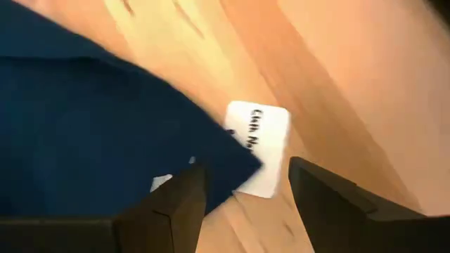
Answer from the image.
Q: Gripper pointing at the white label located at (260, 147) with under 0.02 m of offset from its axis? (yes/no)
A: Yes.
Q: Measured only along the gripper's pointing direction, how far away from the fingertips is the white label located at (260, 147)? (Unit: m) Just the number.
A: 0.018
